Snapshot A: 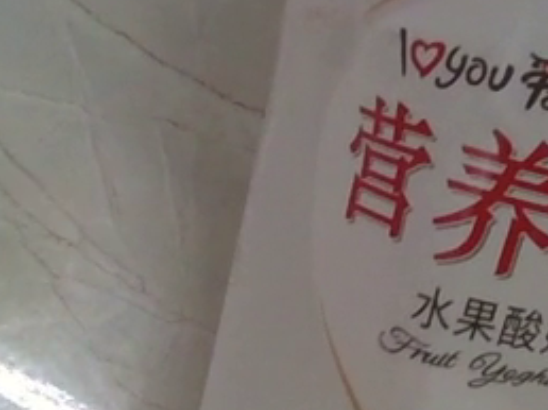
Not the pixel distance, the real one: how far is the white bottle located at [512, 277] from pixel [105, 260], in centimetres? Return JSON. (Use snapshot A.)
{"answer_cm": 7.5}
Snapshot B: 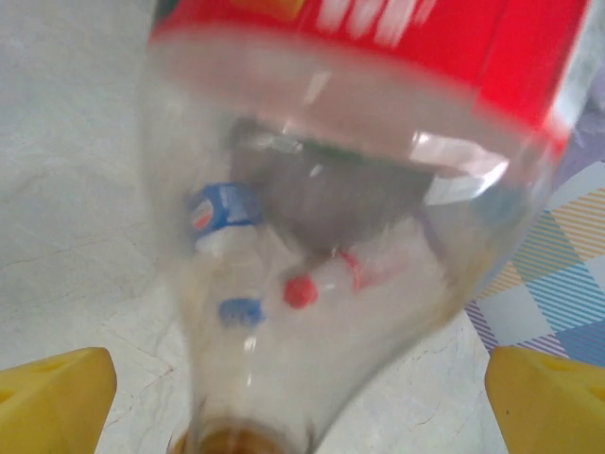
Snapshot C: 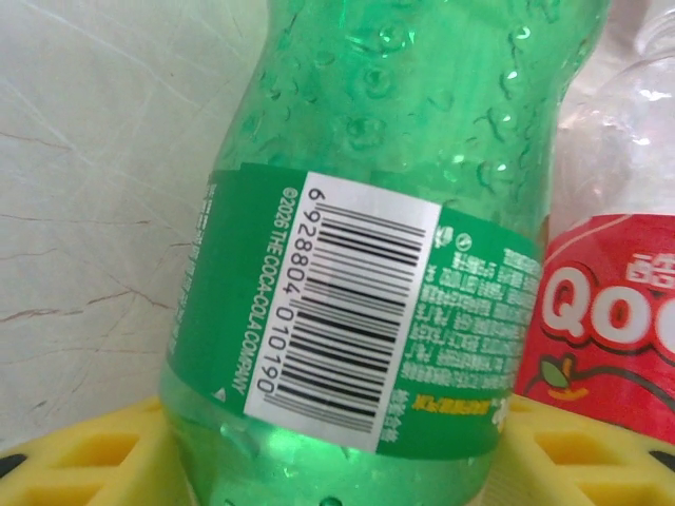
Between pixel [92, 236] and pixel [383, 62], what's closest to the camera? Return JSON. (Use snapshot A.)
{"answer": "pixel [383, 62]"}
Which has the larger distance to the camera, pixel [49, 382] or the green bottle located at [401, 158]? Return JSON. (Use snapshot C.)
{"answer": "pixel [49, 382]"}
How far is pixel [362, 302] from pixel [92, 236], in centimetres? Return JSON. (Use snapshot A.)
{"answer_cm": 6.3}
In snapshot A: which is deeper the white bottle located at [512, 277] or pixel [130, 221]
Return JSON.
{"answer": "pixel [130, 221]"}
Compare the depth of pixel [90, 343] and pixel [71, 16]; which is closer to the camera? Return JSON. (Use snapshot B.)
{"answer": "pixel [90, 343]"}
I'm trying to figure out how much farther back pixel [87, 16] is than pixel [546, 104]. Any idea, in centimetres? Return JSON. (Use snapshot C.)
{"answer_cm": 3.2}
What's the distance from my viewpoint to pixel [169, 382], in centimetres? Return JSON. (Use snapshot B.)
{"answer_cm": 26.3}
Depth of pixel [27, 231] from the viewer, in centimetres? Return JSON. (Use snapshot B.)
{"answer_cm": 25.0}
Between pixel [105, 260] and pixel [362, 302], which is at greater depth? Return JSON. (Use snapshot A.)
{"answer": "pixel [105, 260]"}
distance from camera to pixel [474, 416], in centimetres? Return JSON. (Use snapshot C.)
{"answer_cm": 5.9}
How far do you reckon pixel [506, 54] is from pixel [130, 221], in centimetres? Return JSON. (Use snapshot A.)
{"answer_cm": 7.5}
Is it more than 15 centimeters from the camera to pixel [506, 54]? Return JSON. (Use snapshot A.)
{"answer": false}
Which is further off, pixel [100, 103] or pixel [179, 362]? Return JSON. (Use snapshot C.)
{"answer": "pixel [100, 103]"}
